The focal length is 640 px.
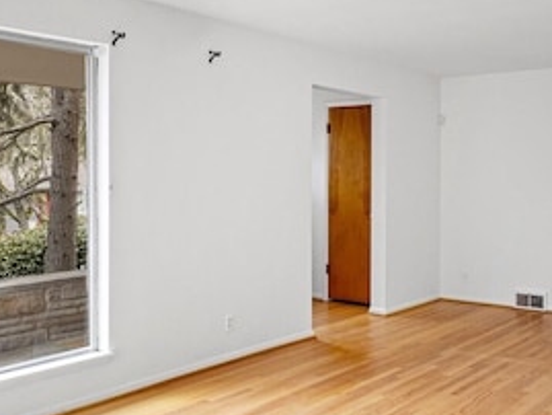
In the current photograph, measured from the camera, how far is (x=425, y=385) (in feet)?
13.6

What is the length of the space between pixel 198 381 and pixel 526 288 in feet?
11.6

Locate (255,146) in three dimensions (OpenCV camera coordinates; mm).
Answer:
(-127, -470, 5045)

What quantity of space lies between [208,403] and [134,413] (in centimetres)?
40

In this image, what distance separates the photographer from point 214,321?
481cm

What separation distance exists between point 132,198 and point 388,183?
278 cm

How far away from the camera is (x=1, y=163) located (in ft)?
13.4

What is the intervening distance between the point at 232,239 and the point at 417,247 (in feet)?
8.40

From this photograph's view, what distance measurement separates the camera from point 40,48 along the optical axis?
409 cm

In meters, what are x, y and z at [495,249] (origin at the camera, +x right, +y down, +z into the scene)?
(2.33, 0.46, 6.55)

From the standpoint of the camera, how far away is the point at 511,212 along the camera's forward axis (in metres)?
6.39

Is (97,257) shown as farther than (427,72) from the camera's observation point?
No

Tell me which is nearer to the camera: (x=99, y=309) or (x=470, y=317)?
(x=99, y=309)

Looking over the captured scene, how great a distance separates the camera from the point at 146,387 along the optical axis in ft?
14.6

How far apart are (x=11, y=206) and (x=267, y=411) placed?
1.89 meters

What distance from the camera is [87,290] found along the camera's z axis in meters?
4.38

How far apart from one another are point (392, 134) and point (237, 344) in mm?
2610

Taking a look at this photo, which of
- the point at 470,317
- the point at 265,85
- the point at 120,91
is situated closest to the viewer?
the point at 120,91

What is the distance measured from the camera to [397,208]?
6.39 meters

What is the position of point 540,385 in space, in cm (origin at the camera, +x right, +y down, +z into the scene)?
(172, 117, 399)

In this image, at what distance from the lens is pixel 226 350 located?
490cm

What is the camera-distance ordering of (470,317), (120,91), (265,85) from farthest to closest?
1. (470,317)
2. (265,85)
3. (120,91)

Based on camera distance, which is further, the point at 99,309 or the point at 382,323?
the point at 382,323
